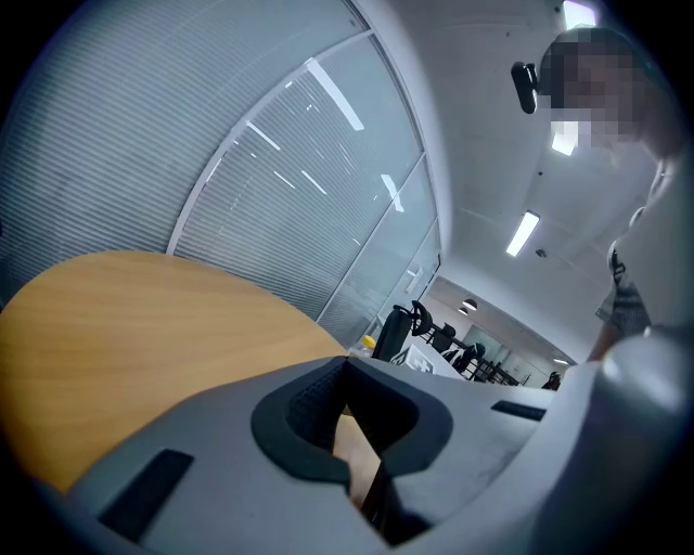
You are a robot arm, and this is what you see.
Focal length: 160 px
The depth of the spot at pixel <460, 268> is 3300 mm.
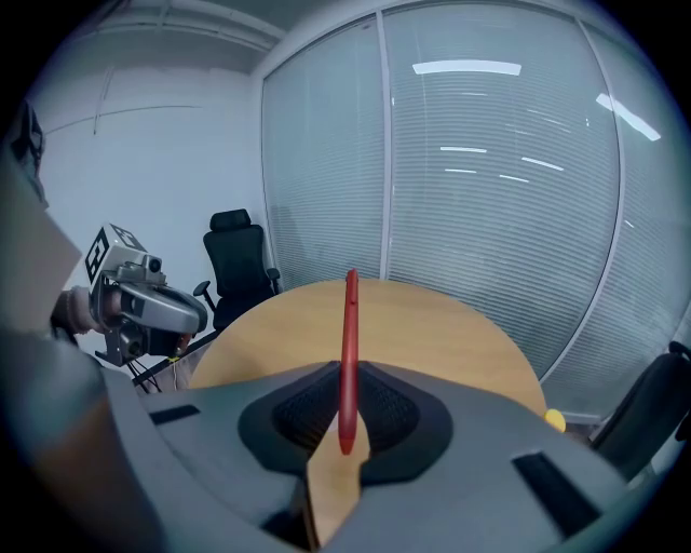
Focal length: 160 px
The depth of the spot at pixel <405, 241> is 764 mm.
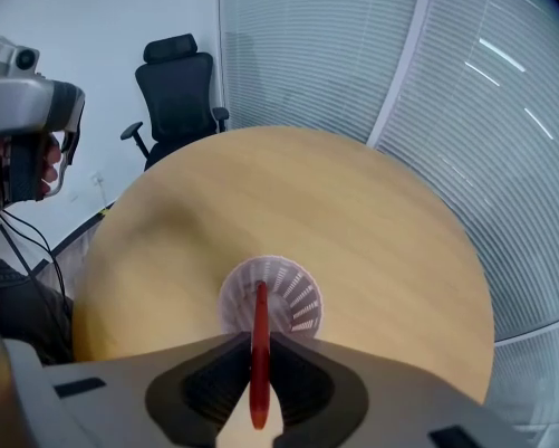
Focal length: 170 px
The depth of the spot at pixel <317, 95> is 671 mm.
